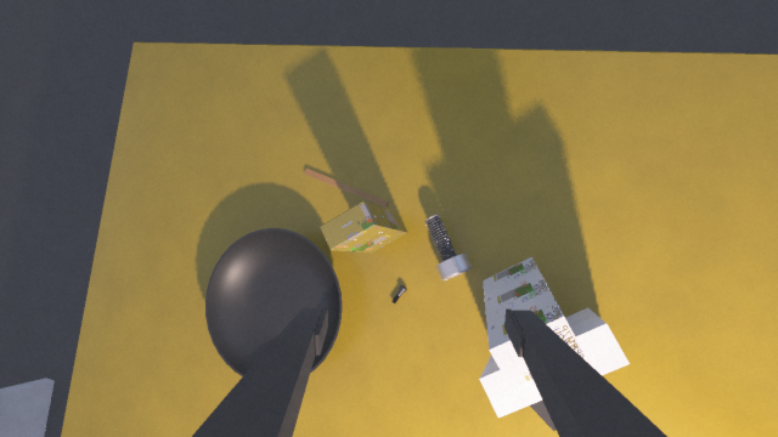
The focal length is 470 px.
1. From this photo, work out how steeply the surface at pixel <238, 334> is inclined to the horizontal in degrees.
40
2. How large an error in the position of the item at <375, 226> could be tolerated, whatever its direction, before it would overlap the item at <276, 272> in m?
0.04
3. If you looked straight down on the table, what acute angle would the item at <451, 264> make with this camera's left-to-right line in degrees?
66
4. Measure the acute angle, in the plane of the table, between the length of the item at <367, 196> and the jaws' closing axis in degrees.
23
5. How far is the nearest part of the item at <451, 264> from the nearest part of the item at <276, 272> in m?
0.12
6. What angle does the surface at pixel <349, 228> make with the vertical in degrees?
89
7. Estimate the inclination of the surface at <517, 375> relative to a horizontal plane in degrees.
16
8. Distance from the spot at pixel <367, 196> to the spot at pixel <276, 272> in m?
0.16
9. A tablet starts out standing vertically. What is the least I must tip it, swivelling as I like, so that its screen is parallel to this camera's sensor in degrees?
72
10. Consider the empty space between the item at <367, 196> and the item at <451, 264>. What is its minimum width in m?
0.06
